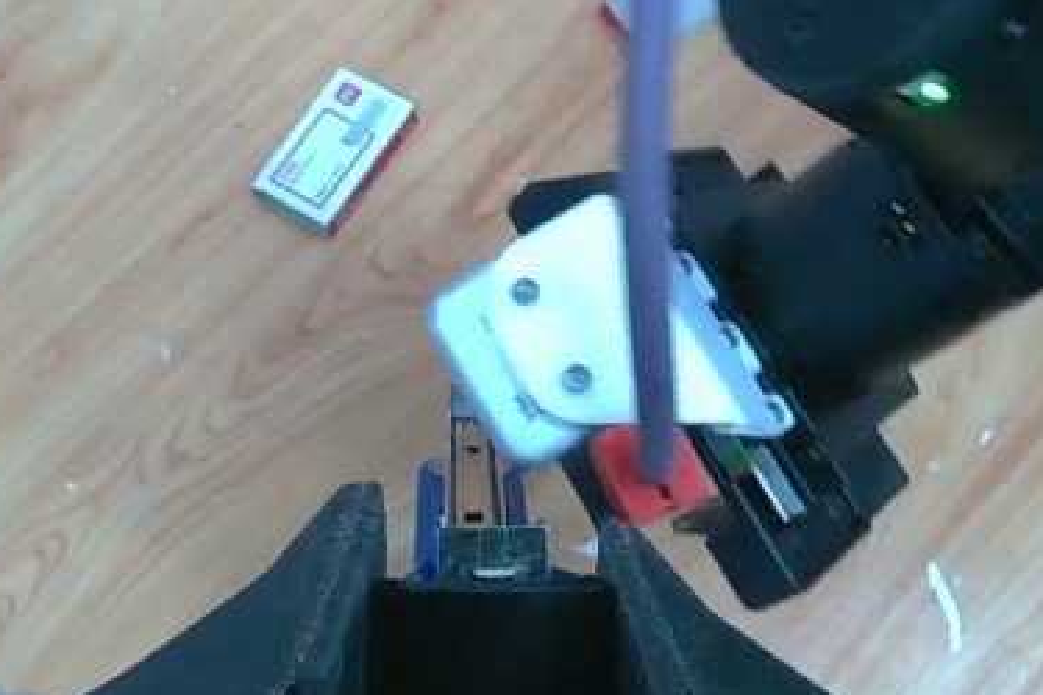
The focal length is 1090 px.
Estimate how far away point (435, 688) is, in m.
0.128
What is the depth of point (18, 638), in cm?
41.2
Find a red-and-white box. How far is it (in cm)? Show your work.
Location: (357, 123)
Endpoints: (299, 123), (373, 177)
Size in pixels = √((373 − 299)² + (177 − 123)²) = 92 px
Physical size ≈ 4.1 cm
Distance = focal length × physical size ÷ size in pixels = 1090 × 4.1 ÷ 92 = 48.6 cm
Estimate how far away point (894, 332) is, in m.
0.254
